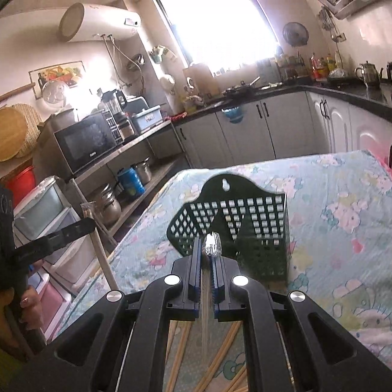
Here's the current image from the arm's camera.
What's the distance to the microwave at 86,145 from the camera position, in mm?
Roughly 907 millimetres.
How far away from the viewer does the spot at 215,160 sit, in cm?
It's 179.8 centimetres away.
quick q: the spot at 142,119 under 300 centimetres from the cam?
Yes.
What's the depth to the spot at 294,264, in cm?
The depth is 25.7 centimetres.
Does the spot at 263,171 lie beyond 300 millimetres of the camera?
Yes.
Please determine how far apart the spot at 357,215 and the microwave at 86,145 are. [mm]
~1197 millimetres
